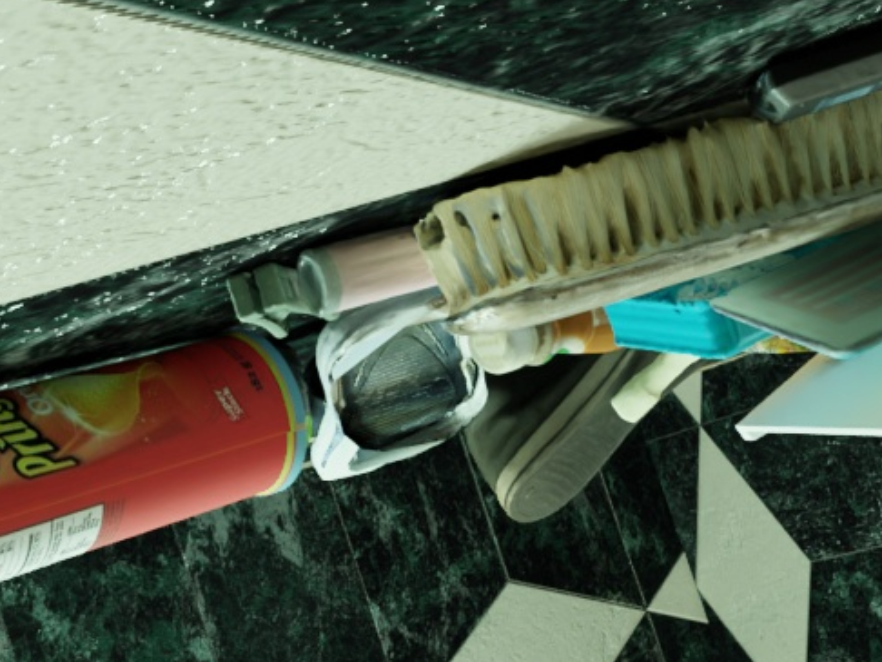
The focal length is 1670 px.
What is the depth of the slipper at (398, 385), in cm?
93.3
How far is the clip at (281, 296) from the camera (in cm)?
67.1
